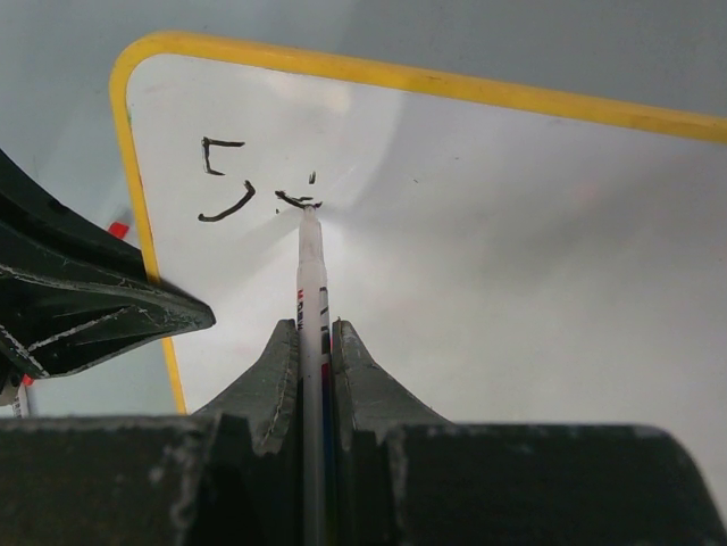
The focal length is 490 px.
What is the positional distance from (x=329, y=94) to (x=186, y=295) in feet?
0.377

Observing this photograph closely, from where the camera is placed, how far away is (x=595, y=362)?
20.9 cm

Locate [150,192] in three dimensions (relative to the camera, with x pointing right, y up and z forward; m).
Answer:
(-0.083, 0.031, 0.183)

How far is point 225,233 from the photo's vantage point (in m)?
0.195

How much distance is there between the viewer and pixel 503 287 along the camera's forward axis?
0.198m

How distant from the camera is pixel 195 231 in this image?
195mm

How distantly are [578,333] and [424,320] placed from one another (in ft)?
0.201

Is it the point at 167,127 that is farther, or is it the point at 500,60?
the point at 500,60

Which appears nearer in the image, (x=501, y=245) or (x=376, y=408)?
(x=376, y=408)

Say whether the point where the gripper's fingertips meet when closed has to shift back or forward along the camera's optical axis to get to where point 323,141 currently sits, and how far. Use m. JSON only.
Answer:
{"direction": "forward", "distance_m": 0.019}

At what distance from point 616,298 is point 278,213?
130 millimetres

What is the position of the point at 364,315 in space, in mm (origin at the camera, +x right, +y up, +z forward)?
(0, -19, 222)

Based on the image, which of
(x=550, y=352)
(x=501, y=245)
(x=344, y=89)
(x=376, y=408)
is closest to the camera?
(x=376, y=408)

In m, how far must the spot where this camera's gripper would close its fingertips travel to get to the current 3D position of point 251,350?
0.104

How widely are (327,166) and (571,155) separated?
0.262ft

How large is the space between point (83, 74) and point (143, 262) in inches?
10.22

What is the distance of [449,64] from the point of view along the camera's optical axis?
381 millimetres

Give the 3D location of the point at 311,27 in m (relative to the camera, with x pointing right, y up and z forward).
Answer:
(-0.041, 0.192, 0.381)

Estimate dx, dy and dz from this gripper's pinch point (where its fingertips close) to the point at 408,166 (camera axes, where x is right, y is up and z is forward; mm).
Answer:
(29, 55, 24)

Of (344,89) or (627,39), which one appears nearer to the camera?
(344,89)

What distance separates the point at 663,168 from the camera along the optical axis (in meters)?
0.155

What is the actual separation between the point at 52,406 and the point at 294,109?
326 mm

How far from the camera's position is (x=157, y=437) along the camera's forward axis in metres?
0.033

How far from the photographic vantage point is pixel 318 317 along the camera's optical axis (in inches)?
5.10

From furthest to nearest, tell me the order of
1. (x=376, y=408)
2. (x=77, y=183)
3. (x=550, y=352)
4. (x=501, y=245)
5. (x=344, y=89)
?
(x=77, y=183) → (x=550, y=352) → (x=501, y=245) → (x=344, y=89) → (x=376, y=408)

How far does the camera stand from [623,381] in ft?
0.691

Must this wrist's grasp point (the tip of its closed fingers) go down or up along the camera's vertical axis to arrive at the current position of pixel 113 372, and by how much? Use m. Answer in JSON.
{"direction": "down", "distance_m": 0.058}
